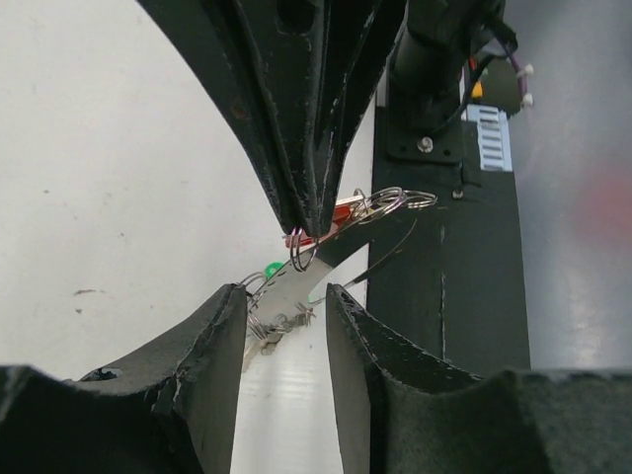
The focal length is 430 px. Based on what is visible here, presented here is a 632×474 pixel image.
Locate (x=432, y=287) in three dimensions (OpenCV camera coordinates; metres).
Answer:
(0.095, 0.042, 0.359)

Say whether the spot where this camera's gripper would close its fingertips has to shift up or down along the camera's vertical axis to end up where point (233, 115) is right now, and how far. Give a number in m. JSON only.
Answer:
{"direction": "up", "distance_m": 0.052}

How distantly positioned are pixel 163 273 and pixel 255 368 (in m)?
0.11

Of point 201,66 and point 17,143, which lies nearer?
point 201,66

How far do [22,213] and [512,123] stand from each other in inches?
18.22

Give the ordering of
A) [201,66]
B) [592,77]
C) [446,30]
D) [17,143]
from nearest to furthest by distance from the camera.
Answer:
[201,66] → [446,30] → [17,143] → [592,77]

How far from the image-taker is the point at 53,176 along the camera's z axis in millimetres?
378

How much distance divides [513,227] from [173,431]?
1.239ft

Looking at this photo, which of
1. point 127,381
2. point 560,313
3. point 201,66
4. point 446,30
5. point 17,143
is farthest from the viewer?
point 17,143

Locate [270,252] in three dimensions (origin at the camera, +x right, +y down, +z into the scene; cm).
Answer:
(-3.9, 1.3, 36.2)

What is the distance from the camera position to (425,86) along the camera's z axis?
0.40m

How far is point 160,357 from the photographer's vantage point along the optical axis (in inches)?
3.17

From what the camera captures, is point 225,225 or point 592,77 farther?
point 592,77

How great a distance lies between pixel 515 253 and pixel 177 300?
0.29m

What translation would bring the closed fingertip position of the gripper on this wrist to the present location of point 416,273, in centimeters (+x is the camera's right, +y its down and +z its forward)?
(9.4, 1.0, 21.4)

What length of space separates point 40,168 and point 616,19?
61.0 cm

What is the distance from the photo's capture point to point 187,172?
0.39 metres

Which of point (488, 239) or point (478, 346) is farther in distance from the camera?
point (488, 239)

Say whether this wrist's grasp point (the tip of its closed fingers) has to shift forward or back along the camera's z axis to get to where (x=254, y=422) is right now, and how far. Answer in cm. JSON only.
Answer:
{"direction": "forward", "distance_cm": 16.5}

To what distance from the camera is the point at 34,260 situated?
0.35 meters

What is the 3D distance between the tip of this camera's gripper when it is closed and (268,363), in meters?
0.20

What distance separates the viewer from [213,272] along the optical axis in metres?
0.35

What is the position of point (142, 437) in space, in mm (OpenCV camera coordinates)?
(-22, 25, 52)

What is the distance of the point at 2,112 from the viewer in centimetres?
40.1

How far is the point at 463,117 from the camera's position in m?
0.42

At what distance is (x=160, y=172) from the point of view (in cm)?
38.5
